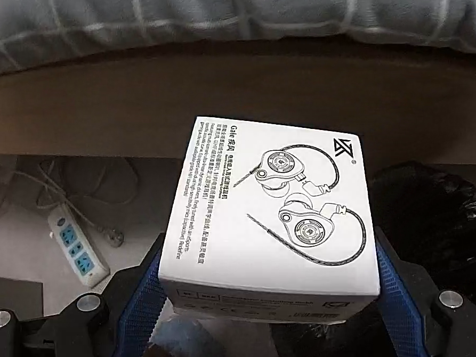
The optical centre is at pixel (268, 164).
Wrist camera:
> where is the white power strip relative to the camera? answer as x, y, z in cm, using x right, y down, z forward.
[-35.2, 16.6, 52.2]
